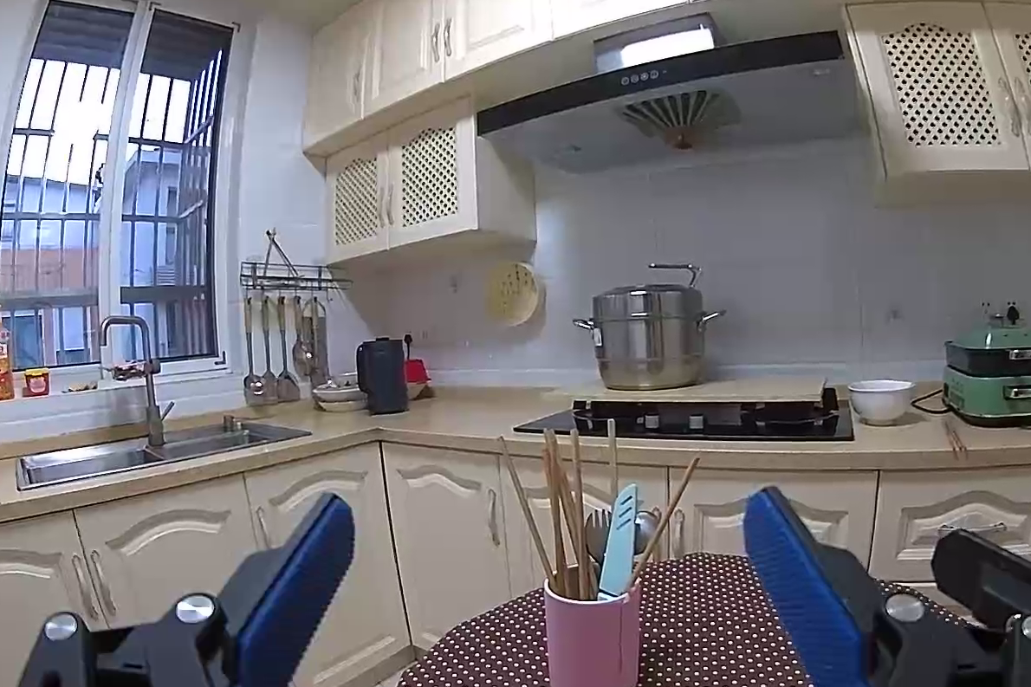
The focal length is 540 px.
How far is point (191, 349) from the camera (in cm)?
153.4
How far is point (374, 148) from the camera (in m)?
1.723
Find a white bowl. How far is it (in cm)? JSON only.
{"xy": [879, 398], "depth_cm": 92.5}
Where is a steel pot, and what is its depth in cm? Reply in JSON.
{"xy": [651, 335], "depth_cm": 121.8}
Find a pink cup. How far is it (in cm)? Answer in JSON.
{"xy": [593, 644], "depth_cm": 38.4}
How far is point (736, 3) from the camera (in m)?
0.992
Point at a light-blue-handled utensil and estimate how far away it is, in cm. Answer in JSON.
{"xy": [619, 539], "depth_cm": 44.4}
